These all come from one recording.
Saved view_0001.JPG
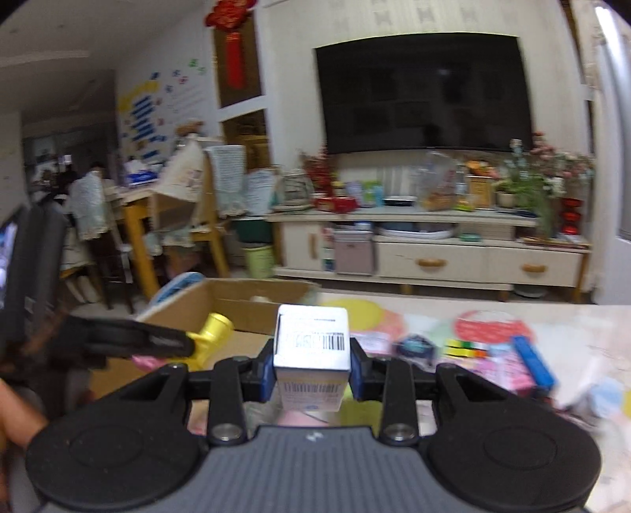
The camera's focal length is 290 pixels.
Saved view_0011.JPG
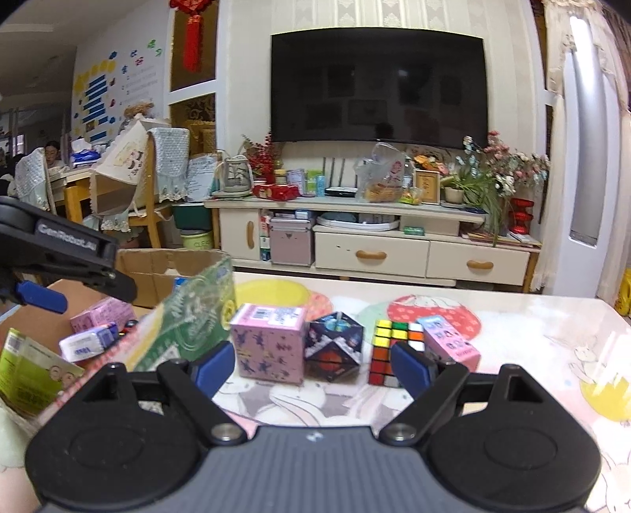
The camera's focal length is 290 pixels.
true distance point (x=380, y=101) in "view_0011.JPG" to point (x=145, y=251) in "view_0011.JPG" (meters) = 1.38
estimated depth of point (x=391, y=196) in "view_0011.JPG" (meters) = 1.28
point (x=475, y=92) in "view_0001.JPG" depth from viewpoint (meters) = 1.10
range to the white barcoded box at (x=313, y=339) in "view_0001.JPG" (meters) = 0.12
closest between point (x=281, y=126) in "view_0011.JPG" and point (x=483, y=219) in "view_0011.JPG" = point (x=483, y=219) in "view_0011.JPG"
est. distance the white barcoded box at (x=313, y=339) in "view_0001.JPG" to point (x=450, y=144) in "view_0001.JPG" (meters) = 1.53
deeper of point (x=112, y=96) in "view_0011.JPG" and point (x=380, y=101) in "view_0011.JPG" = point (x=112, y=96) in "view_0011.JPG"
